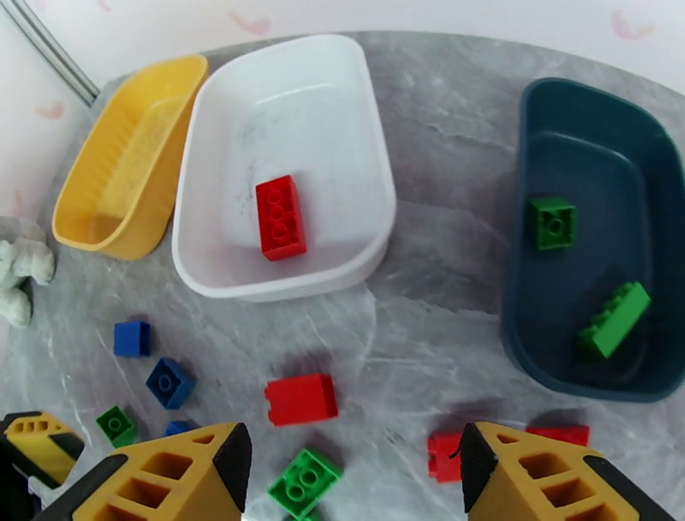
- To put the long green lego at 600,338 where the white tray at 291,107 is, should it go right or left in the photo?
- left
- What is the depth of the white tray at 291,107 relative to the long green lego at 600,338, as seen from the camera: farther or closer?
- farther
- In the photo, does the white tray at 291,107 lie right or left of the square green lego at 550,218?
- left
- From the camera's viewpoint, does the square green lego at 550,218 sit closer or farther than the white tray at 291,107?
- closer
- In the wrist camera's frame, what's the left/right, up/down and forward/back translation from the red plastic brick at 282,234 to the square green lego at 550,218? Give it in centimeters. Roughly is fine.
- right by 20 cm, then up by 1 cm, then back by 5 cm
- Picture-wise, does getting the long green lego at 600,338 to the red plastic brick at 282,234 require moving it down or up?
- up
